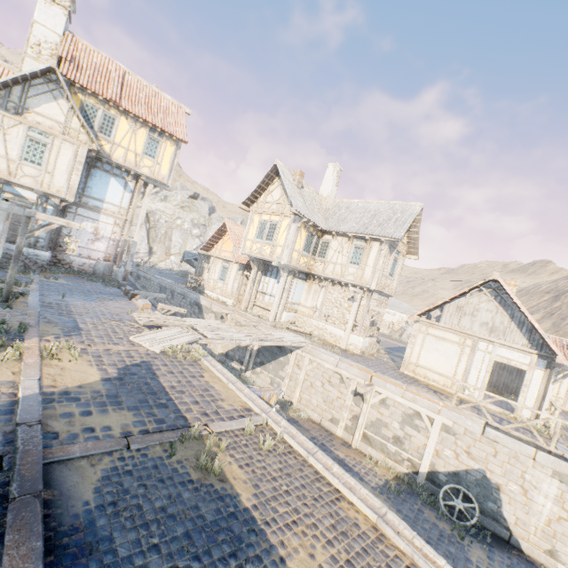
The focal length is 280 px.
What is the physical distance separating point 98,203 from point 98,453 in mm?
17136

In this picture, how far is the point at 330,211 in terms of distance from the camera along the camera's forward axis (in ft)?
67.6

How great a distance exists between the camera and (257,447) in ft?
17.4

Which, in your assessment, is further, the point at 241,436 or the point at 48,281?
the point at 48,281

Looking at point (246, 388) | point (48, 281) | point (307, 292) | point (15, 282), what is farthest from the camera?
point (307, 292)

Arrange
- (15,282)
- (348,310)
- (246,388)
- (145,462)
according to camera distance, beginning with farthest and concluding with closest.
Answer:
(348,310) → (15,282) → (246,388) → (145,462)

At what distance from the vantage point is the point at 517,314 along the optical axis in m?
12.9

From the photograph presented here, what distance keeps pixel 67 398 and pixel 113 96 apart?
1743cm

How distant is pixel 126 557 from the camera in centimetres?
288

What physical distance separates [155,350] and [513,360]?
14935 millimetres

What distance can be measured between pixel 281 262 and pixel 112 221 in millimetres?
10880

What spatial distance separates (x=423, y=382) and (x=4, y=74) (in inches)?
1069

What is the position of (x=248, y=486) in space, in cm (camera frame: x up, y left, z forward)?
(-305, 54, 428)

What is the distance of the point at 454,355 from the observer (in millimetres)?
14234

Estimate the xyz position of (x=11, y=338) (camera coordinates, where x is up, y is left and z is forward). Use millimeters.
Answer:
(-1286, 6430, 6691)

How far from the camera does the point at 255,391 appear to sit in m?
8.16

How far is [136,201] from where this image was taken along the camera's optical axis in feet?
59.6

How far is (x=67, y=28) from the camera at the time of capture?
15.7 metres

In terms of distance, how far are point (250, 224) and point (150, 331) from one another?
11.2 meters

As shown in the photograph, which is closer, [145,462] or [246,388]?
[145,462]

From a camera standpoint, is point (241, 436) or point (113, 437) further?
point (241, 436)

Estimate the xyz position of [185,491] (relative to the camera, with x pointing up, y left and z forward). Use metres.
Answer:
(-2.83, 1.35, 3.88)

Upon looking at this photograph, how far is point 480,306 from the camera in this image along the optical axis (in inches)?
545
